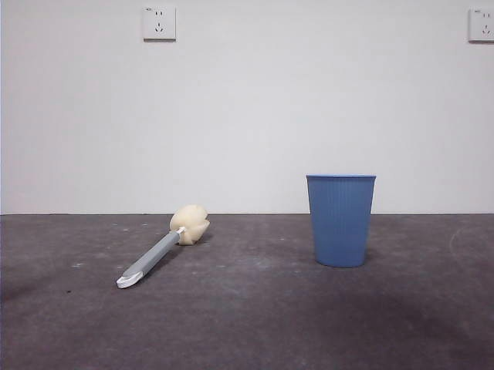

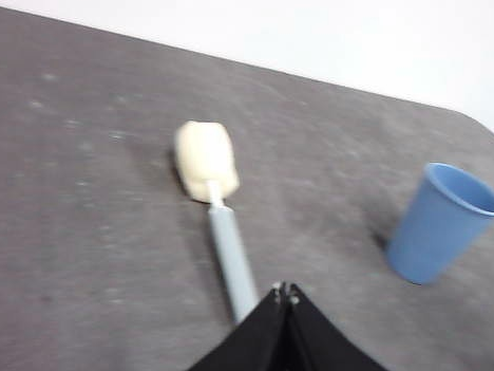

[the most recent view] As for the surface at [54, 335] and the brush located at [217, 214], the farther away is the brush located at [217, 214].
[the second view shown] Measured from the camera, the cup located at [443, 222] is 17.3 inches away.
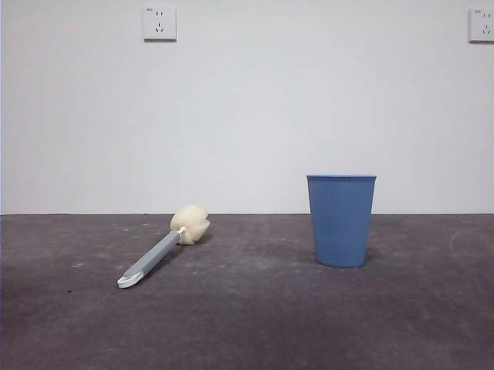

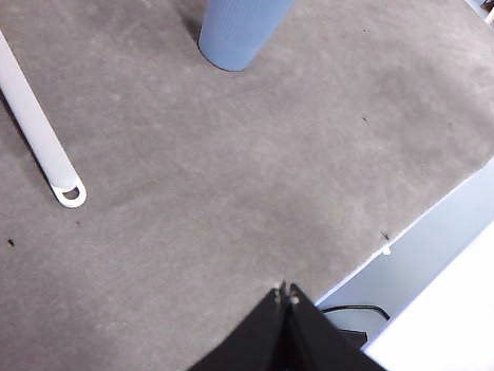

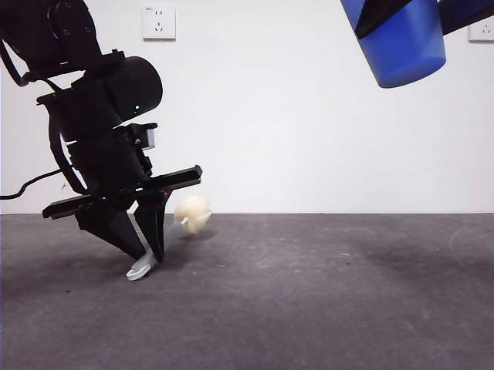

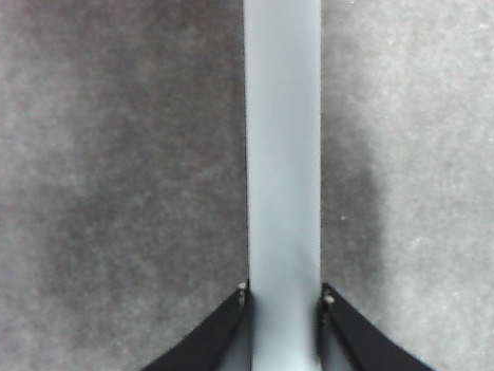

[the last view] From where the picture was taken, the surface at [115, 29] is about 5.6 inches away.
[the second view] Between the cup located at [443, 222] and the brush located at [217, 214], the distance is 8.4 inches.
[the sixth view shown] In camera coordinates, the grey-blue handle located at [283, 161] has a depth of 4.5 inches.
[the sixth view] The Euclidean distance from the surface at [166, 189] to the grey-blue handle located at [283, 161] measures 1.7 inches.
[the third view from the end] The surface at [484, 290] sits 18.4 inches from the camera.
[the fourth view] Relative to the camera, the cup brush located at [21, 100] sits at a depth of 14.3 inches.
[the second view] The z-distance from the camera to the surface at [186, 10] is 31.2 inches.
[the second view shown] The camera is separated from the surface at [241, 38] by 33.5 inches.
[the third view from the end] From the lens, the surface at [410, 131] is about 23.2 inches away.
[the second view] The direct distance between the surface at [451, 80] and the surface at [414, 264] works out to 29.3 inches.
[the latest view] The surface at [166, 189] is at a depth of 5.5 inches.
